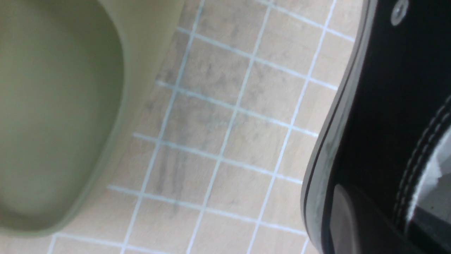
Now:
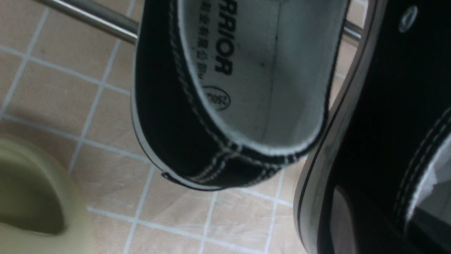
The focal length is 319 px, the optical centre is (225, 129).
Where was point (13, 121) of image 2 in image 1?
out of view
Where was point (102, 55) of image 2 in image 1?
out of view
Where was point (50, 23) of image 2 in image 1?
out of view
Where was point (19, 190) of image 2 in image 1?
out of view
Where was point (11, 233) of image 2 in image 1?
out of view
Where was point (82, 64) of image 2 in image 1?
out of view
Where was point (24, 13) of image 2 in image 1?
out of view
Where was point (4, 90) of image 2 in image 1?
out of view
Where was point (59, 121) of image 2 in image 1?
out of view
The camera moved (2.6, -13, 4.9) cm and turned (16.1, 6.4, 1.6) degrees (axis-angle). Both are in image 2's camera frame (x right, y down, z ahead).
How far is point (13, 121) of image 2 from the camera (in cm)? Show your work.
Match in image 1: out of view, so can't triangulate
Estimated depth ≈ 19.8 cm
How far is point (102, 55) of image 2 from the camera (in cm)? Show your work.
Match in image 1: out of view, so can't triangulate
Estimated depth ≈ 22.2 cm
